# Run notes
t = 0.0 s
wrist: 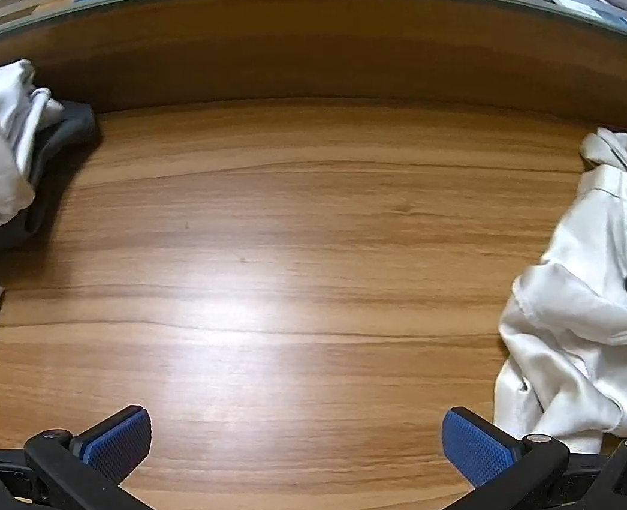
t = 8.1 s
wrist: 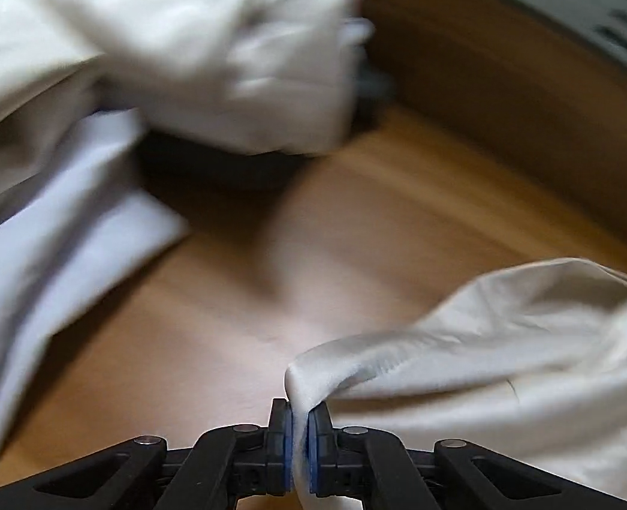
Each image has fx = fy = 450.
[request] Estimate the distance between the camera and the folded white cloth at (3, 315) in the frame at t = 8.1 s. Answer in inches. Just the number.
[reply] 5.3
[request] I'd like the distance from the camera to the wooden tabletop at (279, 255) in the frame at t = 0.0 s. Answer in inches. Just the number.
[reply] 11.5
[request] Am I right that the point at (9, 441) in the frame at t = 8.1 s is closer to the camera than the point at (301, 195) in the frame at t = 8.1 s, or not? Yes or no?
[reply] yes
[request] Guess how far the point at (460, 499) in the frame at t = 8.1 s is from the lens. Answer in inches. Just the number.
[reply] 2.9
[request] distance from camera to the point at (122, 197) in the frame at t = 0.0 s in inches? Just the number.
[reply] 12.8
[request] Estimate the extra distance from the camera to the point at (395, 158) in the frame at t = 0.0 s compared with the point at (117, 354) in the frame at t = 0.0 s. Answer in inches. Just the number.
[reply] 3.8
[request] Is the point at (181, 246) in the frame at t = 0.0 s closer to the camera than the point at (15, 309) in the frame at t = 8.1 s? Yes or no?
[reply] no
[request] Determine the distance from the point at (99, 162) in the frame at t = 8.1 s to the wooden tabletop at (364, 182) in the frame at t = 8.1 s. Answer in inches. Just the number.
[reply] 5.5
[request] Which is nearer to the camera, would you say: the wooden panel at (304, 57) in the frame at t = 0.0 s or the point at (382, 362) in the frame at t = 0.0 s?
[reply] point at (382, 362) in the frame at t = 0.0 s
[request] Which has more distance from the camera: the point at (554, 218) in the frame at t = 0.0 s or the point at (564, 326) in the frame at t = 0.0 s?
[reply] point at (554, 218) in the frame at t = 0.0 s
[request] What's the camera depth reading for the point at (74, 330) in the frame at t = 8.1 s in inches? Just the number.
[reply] 6.7
